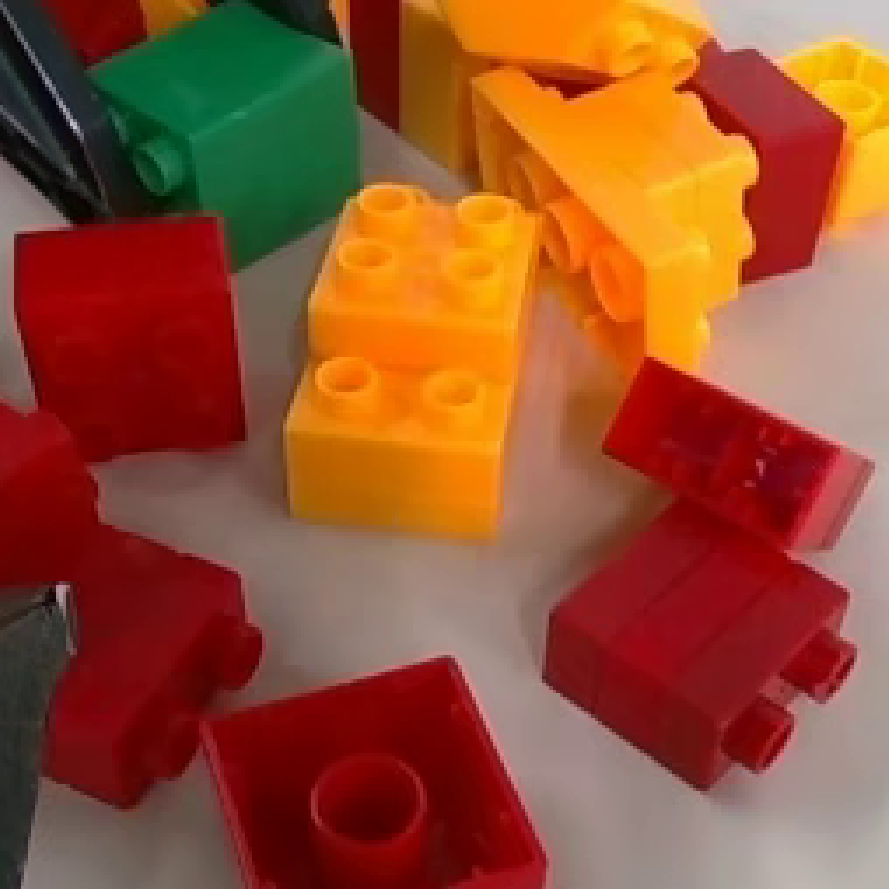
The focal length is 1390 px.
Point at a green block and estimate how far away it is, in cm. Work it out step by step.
Pixel: (236, 106)
Edge pixels: (197, 23), (302, 233)
Apparent span = √((302 − 197)² + (233 − 23)²) = 235 px
Physical span ≈ 4.0 cm
Depth = focal length × physical span ÷ apparent span = 1390 × 4.0 ÷ 235 = 23.7 cm
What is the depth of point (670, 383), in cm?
19.6
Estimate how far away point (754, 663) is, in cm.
17.2
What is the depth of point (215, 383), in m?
0.206
